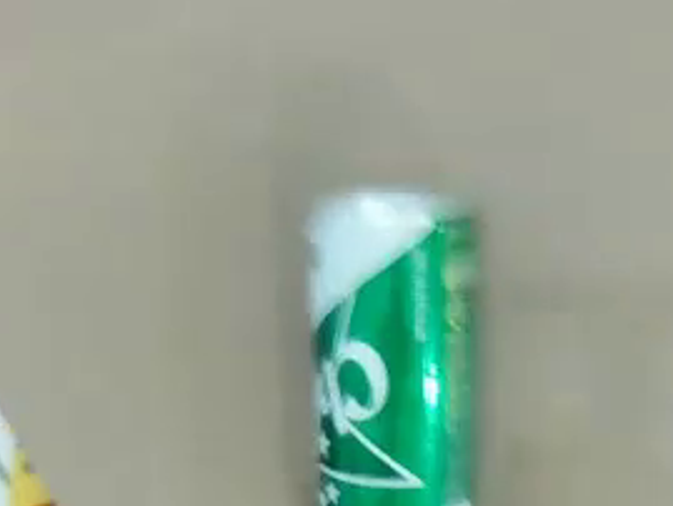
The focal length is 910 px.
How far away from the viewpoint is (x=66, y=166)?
1.081ft

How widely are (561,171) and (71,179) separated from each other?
178 millimetres

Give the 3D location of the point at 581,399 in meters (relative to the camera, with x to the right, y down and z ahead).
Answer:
(0.085, 0.050, 0.303)

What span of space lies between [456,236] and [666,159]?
86 millimetres

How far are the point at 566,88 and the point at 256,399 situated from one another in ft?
0.51

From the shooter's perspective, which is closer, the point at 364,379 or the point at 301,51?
the point at 364,379

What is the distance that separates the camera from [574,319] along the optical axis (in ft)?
0.99

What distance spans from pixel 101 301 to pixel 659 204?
20.4 cm

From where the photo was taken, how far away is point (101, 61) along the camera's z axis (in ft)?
1.06

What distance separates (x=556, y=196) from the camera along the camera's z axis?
0.30 m

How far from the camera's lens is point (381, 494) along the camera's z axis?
26.8cm

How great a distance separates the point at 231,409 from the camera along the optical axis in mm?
326

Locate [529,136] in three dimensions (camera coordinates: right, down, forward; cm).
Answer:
(6.5, -3.9, 29.9)

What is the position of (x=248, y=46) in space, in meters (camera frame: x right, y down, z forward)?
(-0.030, -0.073, 0.313)

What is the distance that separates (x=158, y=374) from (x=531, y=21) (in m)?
0.18

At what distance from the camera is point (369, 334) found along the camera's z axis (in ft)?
0.87

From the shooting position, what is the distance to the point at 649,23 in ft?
0.94

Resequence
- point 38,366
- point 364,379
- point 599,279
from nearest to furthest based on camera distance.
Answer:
point 364,379, point 599,279, point 38,366

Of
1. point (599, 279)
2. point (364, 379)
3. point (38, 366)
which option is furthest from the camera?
point (38, 366)

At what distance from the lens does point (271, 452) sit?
1.065ft

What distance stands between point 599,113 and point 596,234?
40 mm

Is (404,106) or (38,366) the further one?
(38,366)

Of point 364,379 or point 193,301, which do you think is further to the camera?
point 193,301
